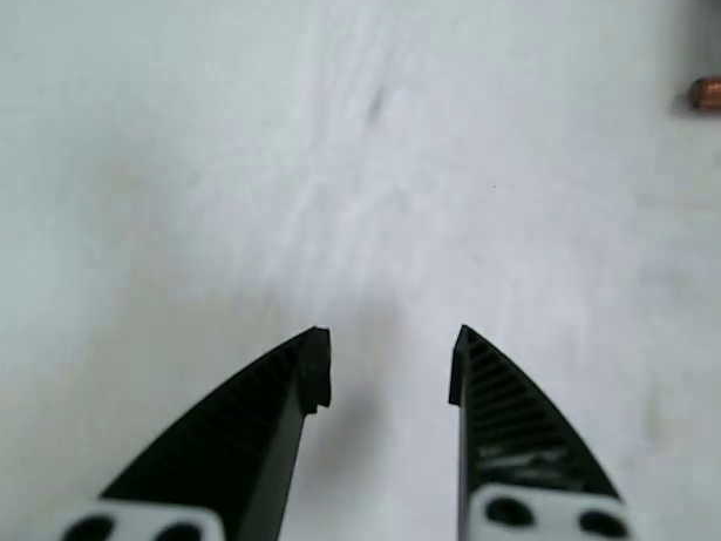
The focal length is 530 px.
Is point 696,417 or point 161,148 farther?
point 161,148

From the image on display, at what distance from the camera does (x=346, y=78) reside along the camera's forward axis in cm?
18.3

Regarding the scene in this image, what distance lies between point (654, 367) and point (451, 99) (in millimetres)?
101

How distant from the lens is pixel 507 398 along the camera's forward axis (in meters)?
0.103

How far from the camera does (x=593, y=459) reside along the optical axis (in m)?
0.086

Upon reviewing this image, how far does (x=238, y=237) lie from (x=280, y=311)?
0.029 metres

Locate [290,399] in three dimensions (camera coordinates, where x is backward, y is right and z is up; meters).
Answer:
(-0.107, -0.014, -0.026)

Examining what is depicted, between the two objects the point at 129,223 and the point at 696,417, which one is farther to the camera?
the point at 129,223

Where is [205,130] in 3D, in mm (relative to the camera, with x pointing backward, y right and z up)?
(-183, -54, 48)

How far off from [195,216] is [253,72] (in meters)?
0.057

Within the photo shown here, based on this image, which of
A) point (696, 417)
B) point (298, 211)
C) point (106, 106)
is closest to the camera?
point (696, 417)

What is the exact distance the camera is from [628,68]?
6.79 inches

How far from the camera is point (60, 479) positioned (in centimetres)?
15.2

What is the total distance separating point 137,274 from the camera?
0.556 feet

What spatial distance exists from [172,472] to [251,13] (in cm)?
17.0

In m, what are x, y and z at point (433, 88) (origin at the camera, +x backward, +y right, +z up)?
(-0.178, 0.024, 0.061)

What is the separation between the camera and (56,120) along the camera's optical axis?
7.52 inches

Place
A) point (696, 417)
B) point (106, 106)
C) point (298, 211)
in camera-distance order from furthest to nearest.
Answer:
point (106, 106)
point (298, 211)
point (696, 417)

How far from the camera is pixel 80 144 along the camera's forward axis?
187mm

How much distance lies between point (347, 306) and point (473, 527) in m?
0.091

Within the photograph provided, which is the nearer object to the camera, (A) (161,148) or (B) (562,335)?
(B) (562,335)

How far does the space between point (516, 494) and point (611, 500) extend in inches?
0.53

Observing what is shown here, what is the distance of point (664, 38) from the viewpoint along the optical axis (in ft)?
0.573
